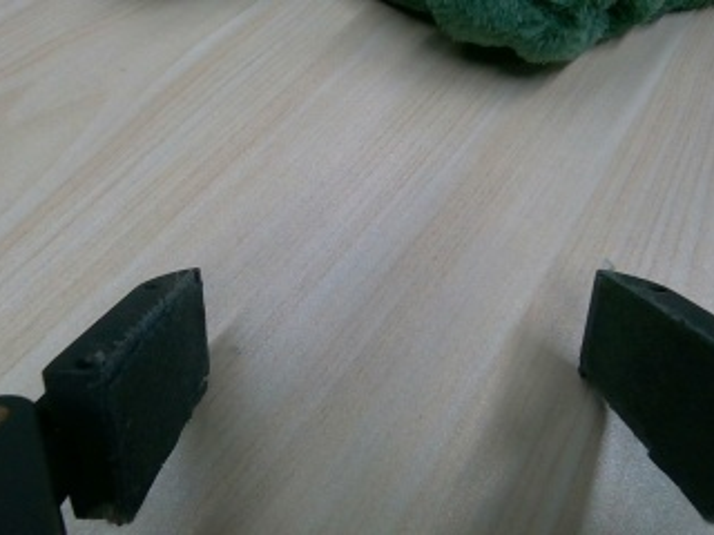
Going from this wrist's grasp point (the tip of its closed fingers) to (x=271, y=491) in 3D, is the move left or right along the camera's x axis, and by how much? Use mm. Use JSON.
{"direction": "left", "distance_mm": 25}

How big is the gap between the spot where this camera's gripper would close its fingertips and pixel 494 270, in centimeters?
2.5

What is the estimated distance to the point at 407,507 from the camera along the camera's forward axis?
3.57 inches

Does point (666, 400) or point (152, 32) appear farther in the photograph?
point (152, 32)

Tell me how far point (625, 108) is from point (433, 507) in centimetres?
12.2

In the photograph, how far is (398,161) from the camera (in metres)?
0.130

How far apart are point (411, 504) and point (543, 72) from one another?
4.99 inches

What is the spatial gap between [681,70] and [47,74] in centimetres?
19.3

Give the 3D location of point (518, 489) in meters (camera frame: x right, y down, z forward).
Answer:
(0.031, 0.042, 0.092)

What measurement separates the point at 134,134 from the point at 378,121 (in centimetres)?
6.8

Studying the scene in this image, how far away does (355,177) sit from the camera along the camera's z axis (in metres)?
0.127

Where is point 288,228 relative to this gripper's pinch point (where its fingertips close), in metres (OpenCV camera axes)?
(-0.025, -0.017, 0.006)

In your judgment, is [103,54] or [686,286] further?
[103,54]

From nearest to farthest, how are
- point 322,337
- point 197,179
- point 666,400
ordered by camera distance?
point 666,400
point 322,337
point 197,179

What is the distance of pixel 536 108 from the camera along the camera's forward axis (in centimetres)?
14.0

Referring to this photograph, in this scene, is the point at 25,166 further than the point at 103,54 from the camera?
No

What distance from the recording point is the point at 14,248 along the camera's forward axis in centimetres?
11.6

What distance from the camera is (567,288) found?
112 millimetres

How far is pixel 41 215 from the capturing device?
0.121m

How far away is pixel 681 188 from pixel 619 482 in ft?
0.258

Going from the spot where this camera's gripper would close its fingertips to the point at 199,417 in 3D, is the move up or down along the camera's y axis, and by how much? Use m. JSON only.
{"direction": "down", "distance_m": 0.023}

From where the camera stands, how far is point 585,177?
0.420ft

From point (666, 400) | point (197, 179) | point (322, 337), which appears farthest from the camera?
point (197, 179)

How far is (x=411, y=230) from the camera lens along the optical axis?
0.119m

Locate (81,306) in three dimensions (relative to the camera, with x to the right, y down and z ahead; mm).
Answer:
(-63, 9, 109)

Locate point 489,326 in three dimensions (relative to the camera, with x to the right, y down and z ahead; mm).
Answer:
(29, 13, 108)

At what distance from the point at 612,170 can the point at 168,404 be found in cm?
12.1
